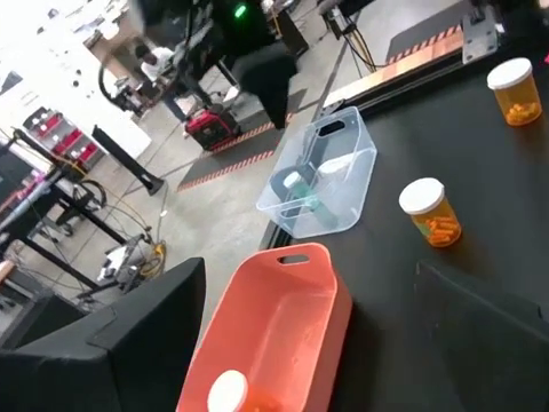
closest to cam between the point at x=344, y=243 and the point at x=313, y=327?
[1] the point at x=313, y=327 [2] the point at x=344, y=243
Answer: [1]
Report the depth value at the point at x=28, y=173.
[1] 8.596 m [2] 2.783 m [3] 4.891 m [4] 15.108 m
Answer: [2]
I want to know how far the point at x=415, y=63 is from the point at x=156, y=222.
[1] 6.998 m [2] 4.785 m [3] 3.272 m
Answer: [3]
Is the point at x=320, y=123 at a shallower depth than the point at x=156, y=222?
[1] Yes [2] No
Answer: [1]
